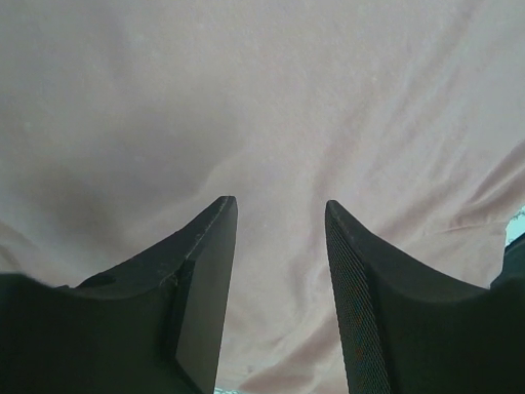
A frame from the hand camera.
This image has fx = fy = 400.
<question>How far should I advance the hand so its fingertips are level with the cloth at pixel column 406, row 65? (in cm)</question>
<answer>8.5 cm</answer>
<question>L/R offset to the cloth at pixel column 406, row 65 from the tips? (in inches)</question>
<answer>right 2.5 in</answer>
